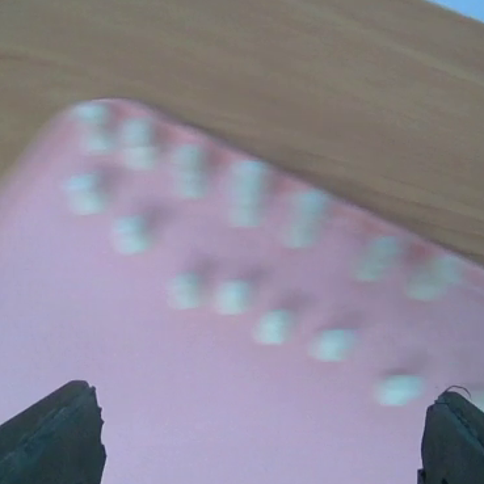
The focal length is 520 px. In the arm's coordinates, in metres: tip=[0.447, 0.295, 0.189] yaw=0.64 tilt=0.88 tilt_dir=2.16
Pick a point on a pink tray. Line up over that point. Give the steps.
Pink tray: at (247, 445)
Going straight down, the gripper lands at: (244, 450)
Offset right in the picture ≈ 0.002 m
Offset up in the picture ≈ 0.002 m
Picture right, in the arm's axes = (cos(yaw), sin(yaw)) = (cos(0.64), sin(0.64)) = (0.802, 0.597)
Picture up, in the arm's axes = (-sin(yaw), cos(yaw)) = (-0.597, 0.802)
Move = offset right × picture right + offset up × picture up = 0.002 × (0.802, 0.597) + 0.002 × (-0.597, 0.802) = (0.000, 0.003) m
New position = tip + move = (0.447, 0.295) + (0.000, 0.003) = (0.447, 0.298) m
Length of the move = √(0.000² + 0.003²) = 0.003 m
Lined up before the move (within 0.02 m)? 0.003 < 0.02, so yes
